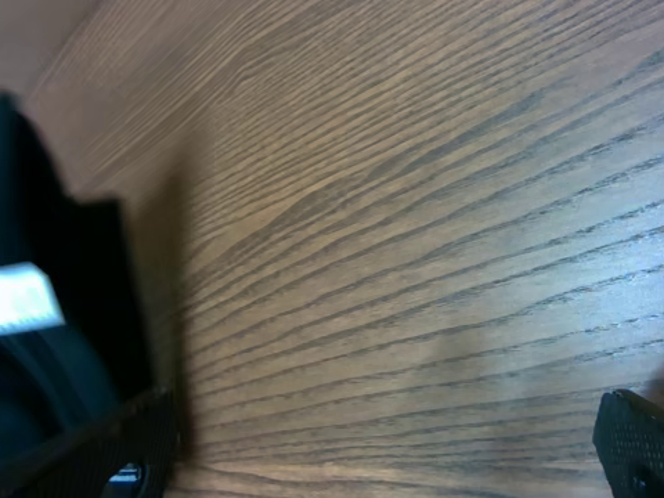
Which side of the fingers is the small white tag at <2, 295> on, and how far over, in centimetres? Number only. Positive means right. -17.4
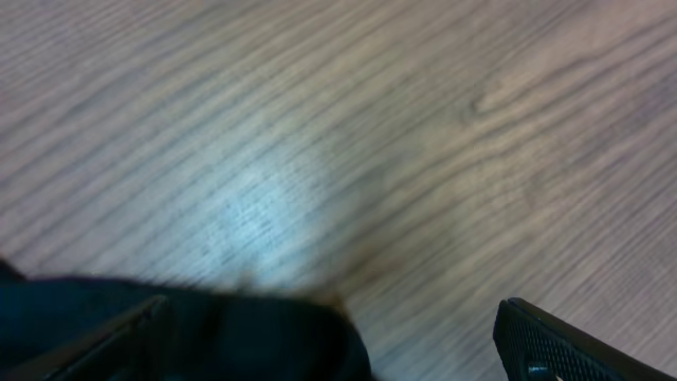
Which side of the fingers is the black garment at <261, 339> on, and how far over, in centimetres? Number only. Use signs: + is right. -3.3
